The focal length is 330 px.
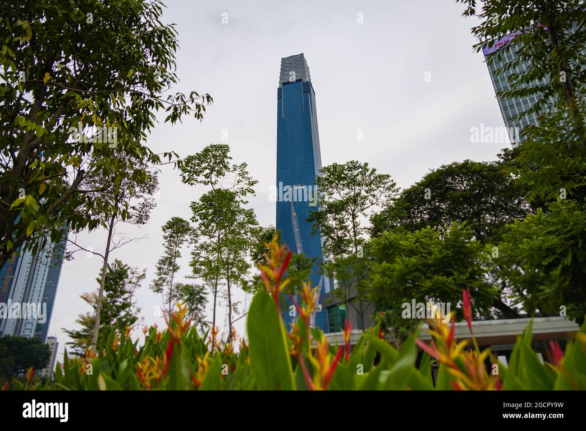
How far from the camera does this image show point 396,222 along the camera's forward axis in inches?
1109

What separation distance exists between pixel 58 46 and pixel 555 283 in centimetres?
1300

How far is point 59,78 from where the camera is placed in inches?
202

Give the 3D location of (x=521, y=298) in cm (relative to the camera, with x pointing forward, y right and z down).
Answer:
(1486, 1030, 374)

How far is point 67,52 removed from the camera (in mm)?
4734

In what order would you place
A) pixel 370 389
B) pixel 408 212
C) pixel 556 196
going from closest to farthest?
1. pixel 370 389
2. pixel 556 196
3. pixel 408 212

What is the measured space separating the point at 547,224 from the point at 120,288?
23735mm

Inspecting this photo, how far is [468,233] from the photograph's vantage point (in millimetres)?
16984

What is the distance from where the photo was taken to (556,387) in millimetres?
694

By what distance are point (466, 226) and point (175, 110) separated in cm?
2600

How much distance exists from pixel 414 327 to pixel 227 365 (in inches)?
650

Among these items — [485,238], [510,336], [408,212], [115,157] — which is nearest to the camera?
[115,157]

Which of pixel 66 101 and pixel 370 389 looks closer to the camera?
pixel 370 389

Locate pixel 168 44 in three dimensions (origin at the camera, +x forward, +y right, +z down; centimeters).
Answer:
(588, -223, -305)

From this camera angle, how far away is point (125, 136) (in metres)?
4.19

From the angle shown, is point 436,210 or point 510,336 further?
point 436,210

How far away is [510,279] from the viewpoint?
621 inches

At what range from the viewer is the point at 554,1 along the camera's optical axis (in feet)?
24.8

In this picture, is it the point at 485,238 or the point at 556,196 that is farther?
the point at 485,238

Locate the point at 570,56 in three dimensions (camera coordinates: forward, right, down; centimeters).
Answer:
(754, 637, -366)

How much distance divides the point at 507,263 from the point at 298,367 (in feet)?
55.7

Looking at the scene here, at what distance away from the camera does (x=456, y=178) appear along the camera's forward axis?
30062 millimetres

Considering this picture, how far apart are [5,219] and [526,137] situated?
973 centimetres
